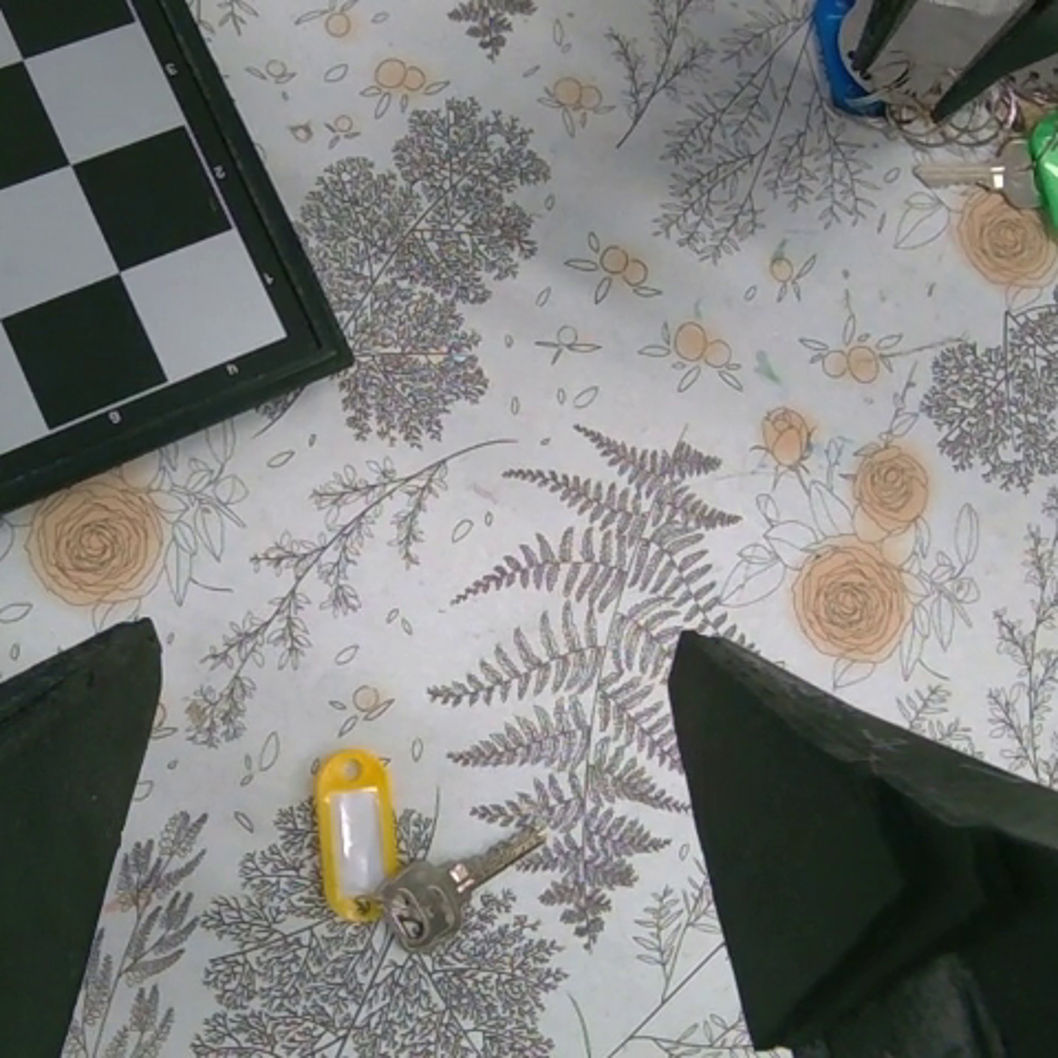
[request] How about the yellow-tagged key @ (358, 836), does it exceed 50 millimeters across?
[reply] No.
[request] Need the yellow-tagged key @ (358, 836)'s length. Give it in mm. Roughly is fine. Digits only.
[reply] 48
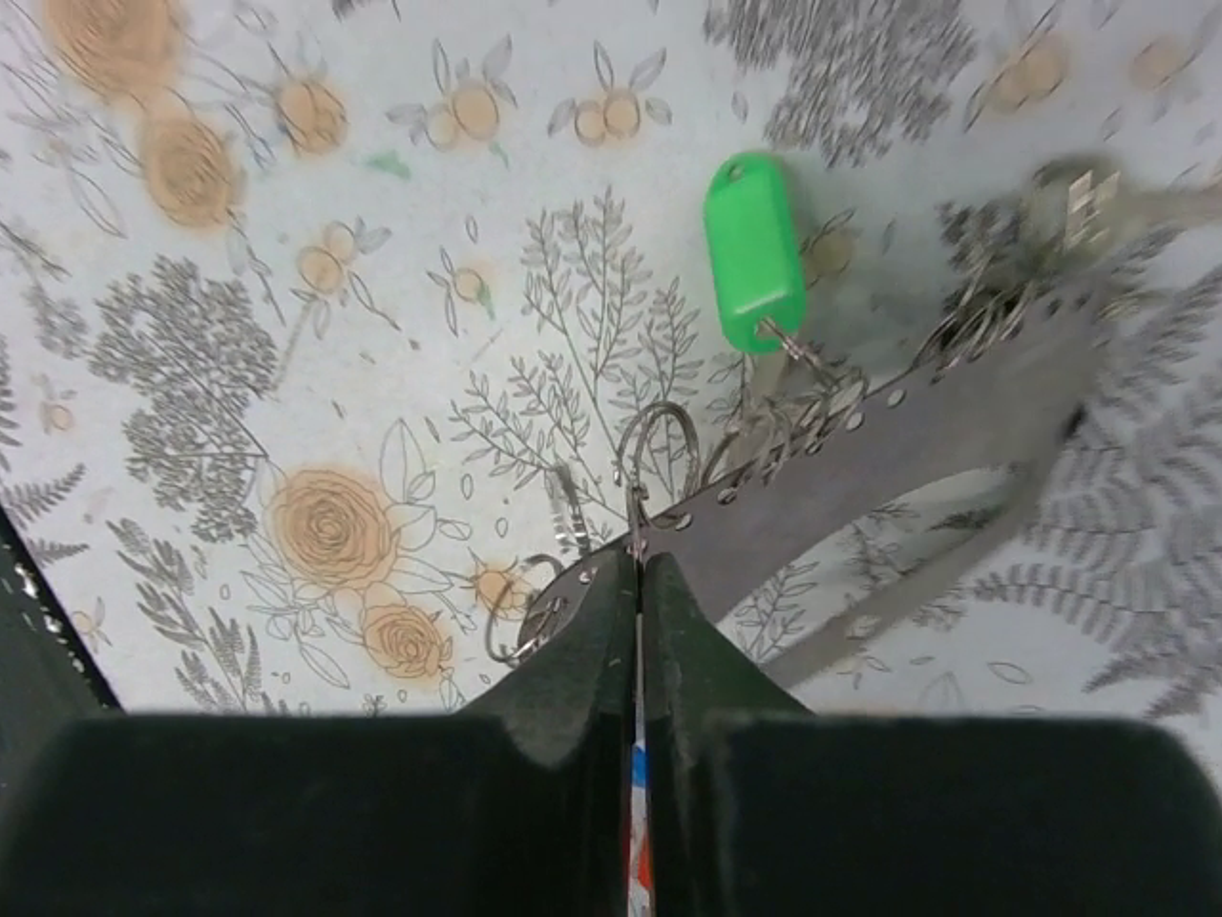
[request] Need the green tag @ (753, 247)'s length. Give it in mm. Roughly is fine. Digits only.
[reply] 47
